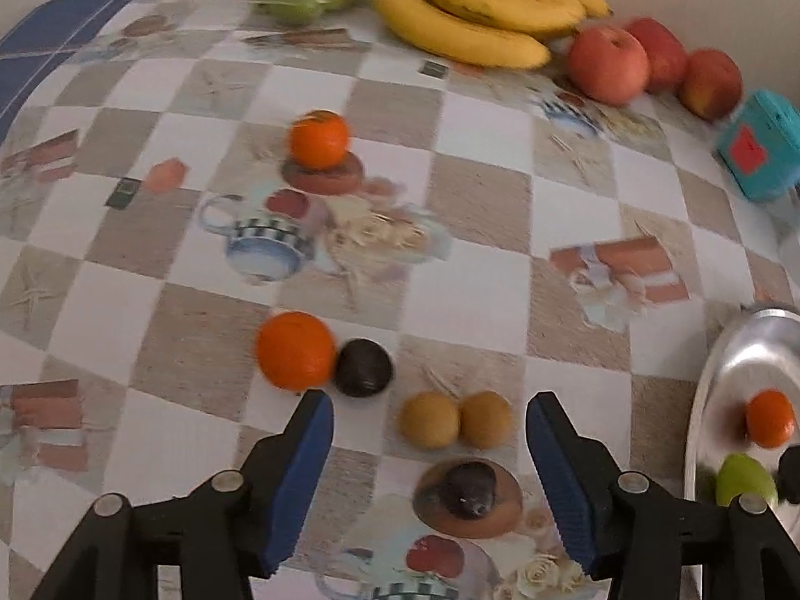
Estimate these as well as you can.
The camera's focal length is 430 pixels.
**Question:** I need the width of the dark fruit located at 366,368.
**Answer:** 0.026 m

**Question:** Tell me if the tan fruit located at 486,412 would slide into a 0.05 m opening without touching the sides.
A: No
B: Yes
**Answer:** B: Yes

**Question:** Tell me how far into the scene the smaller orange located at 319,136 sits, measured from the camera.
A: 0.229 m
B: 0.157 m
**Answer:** A: 0.229 m

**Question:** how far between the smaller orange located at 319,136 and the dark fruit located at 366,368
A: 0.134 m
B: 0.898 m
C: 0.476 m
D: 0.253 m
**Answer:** A: 0.134 m

